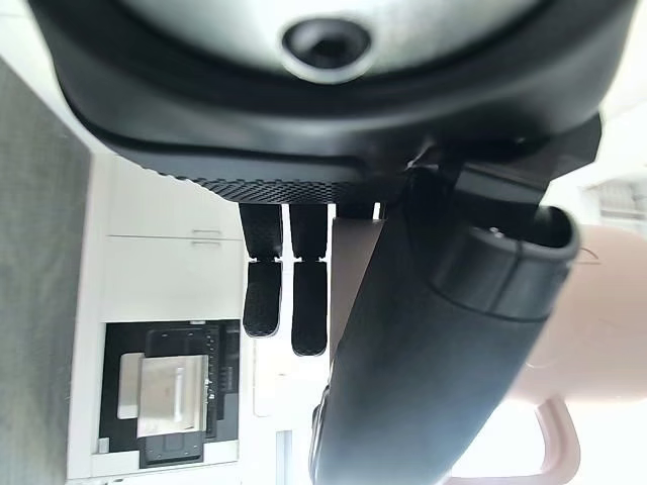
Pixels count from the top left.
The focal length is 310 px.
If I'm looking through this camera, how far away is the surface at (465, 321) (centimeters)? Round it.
That's 6 cm.
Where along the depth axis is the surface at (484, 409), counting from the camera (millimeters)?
The camera is 76 mm from the surface at (484, 409).
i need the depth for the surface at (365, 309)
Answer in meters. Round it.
0.08 m from the camera.
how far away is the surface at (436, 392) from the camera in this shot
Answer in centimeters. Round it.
The depth is 7 cm.
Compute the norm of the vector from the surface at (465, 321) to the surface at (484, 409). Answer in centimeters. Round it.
Somewhere around 3 cm.
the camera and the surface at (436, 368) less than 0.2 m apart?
yes
